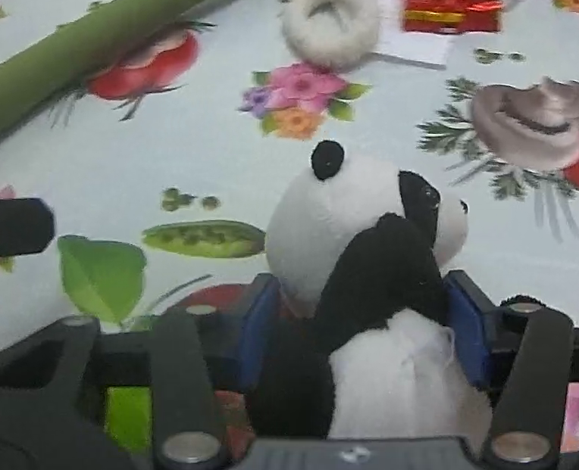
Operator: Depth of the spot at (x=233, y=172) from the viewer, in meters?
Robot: 0.248 m
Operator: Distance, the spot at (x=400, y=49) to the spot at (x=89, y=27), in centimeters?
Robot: 17.3 cm
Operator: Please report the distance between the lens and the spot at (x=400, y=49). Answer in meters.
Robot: 0.273 m
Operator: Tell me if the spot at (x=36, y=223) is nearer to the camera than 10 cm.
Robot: no
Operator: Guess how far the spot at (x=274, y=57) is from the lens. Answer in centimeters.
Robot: 28.8 cm
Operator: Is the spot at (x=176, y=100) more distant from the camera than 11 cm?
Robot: yes
